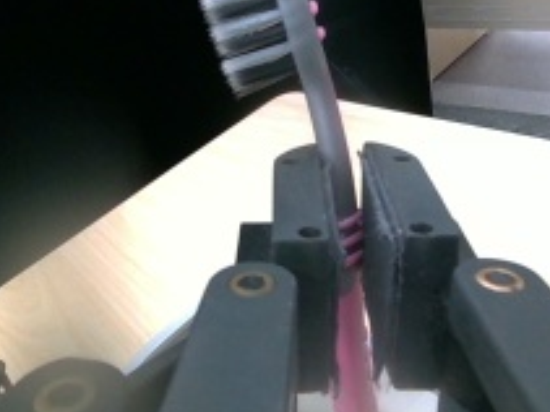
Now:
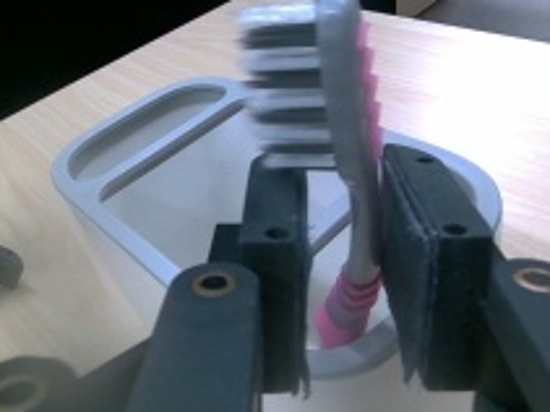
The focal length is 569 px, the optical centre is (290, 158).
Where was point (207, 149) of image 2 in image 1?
hidden
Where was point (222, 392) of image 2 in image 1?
on the gripper
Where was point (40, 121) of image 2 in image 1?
[90, 248]
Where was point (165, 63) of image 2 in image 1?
[207, 179]
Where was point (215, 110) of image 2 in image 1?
hidden
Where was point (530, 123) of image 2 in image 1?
out of view
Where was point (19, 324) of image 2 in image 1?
out of view
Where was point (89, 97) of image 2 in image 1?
[136, 220]
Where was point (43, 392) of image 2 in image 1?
on the gripper
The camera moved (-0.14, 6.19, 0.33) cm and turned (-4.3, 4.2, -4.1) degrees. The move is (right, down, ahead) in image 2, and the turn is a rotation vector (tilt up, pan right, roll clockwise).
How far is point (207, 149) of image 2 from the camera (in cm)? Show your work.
In image 1: hidden, so can't triangulate
Depth ≈ 21.1 cm
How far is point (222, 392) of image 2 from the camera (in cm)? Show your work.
In image 1: it moves with the camera, so can't triangulate
Depth ≈ 5.3 cm
